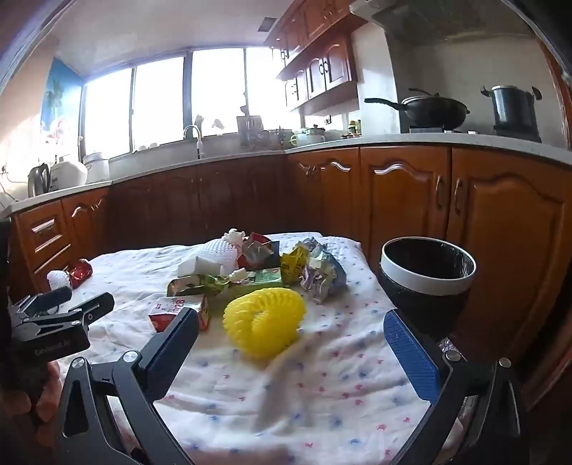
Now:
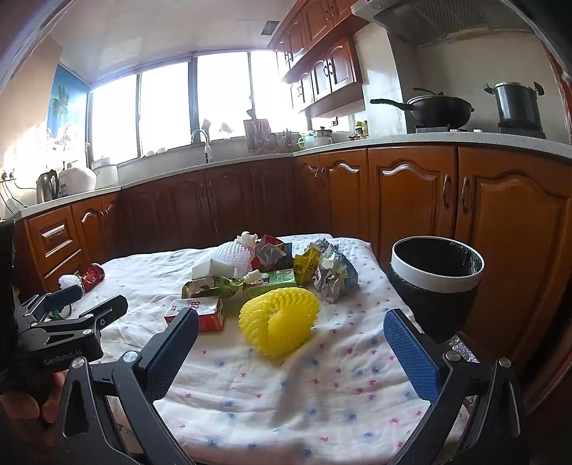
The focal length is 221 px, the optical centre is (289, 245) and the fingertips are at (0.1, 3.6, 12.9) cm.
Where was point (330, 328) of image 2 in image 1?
[317, 330]
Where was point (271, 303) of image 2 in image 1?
[256, 303]
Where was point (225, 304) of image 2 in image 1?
[210, 303]
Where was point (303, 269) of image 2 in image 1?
[290, 268]
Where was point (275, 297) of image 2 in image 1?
[259, 297]
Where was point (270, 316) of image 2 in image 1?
[255, 316]
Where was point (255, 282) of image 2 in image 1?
[241, 280]
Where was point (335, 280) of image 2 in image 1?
[323, 280]
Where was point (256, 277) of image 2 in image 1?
[242, 276]
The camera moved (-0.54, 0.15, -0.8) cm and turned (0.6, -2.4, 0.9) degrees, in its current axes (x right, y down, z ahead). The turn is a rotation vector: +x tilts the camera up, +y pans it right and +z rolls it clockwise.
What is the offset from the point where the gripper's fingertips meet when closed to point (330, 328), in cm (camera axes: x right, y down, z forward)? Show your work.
In image 1: (317, 330)
Lens distortion: small
Corrected for the turn = (317, 330) rotated by (-0.6, 2.4, -0.9) degrees = (328, 333)
Parallax in y = 333 − 328 = 5 px, too small to triangulate
Depth by eye ≈ 25.5 cm
Right of the camera ≈ 5.0 cm
Down from the camera ≈ 10.3 cm
Offset = (right, down, depth) − fingertips = (5.0, 10.3, 25.5) − (0.1, 3.6, 12.9) = (4.9, 6.7, 12.6) cm
Is that point where the fingertips would close? no
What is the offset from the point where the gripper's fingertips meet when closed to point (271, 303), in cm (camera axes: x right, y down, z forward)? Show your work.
In image 1: (256, 303)
Lens distortion: small
Corrected for the turn = (256, 303) rotated by (-0.6, 2.4, -0.9) degrees = (266, 306)
Parallax in x = 266 − 271 = -5 px, too small to triangulate
Depth by eye ≈ 23.2 cm
Right of the camera ≈ -1.9 cm
Down from the camera ≈ 6.3 cm
Offset = (right, down, depth) − fingertips = (-1.9, 6.3, 23.2) − (0.1, 3.6, 12.9) = (-2.0, 2.7, 10.3) cm
Is that point where the fingertips would close? no
